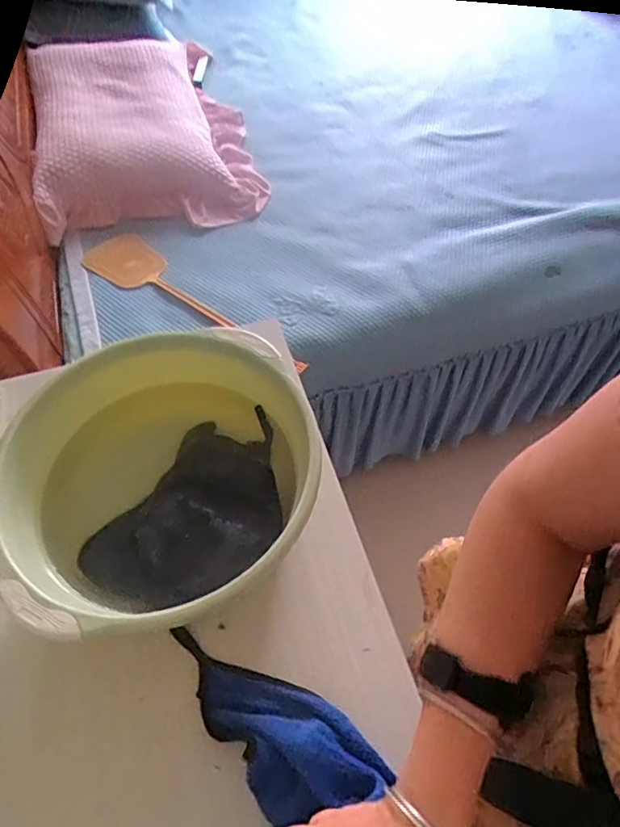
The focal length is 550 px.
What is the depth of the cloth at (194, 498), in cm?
57.5
